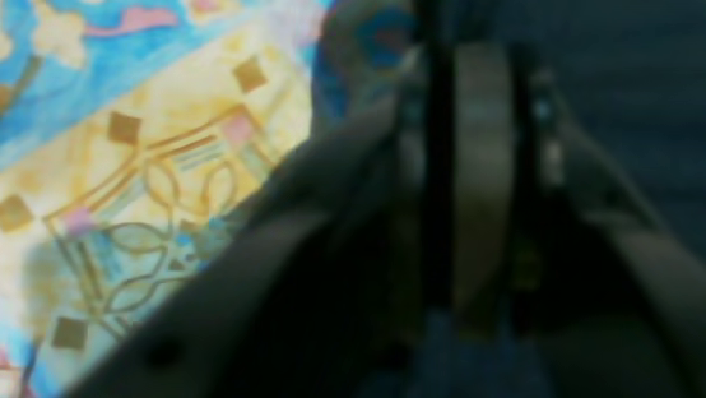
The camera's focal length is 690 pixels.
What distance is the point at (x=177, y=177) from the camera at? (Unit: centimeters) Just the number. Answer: 19.0
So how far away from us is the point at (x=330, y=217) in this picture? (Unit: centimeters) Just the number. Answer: 8.5
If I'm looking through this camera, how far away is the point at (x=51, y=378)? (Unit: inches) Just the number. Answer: 7.5
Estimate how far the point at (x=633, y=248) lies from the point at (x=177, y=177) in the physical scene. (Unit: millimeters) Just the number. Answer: 139
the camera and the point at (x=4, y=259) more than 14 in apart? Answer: Nope
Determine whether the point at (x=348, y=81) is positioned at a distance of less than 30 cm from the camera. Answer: Yep
